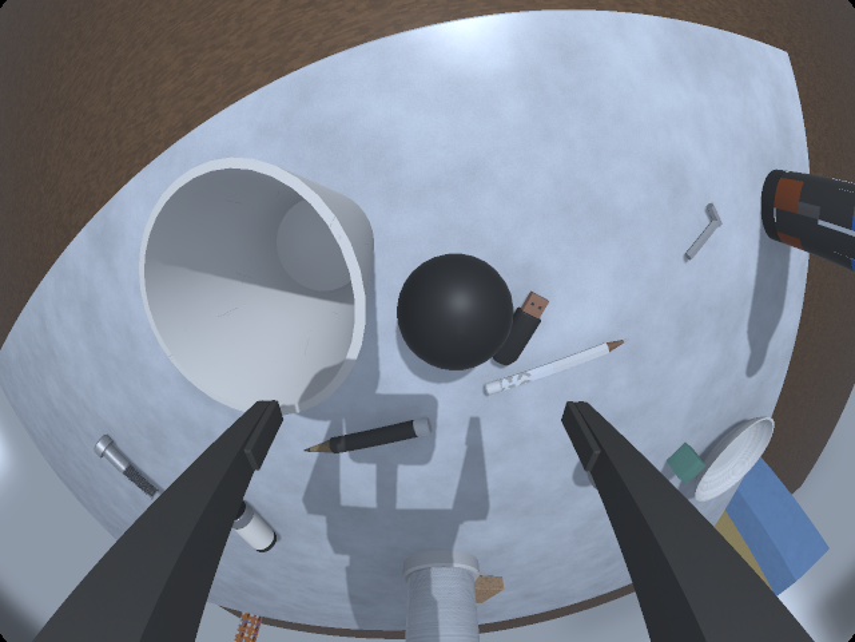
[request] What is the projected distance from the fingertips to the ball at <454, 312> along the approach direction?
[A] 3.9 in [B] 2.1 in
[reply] B
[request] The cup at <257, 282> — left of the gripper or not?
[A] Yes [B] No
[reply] A
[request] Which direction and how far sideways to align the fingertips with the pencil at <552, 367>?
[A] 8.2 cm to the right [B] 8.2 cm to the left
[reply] A
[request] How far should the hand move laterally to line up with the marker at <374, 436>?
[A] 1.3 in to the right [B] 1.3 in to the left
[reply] B
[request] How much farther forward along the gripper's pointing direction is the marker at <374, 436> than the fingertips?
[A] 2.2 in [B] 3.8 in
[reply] B
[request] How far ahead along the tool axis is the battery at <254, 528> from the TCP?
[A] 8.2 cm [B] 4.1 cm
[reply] A
